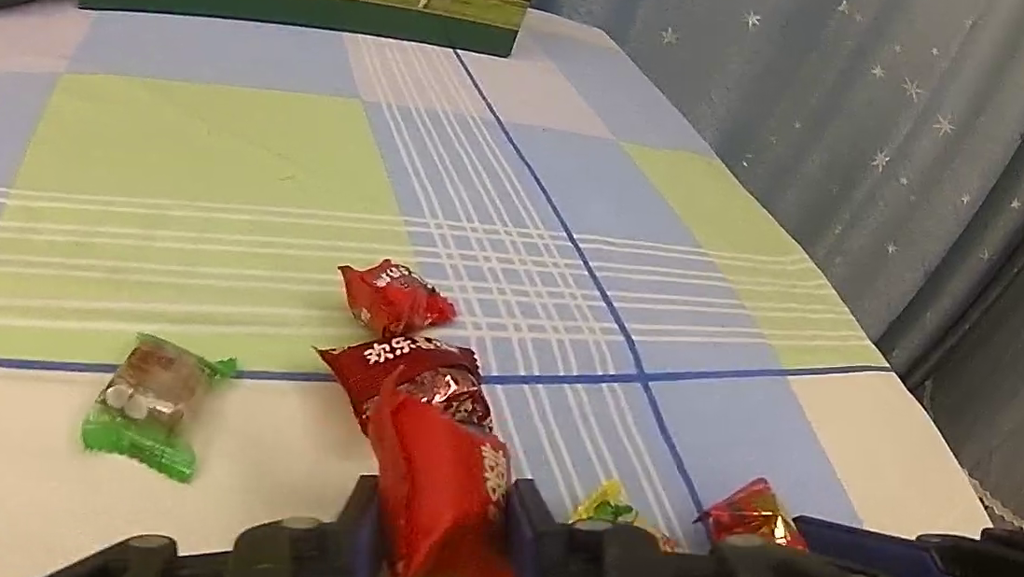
With the gripper opened to 70 mm, will the plain red snack packet seen at (387, 296) fit between the fingers? Return a boolean. true
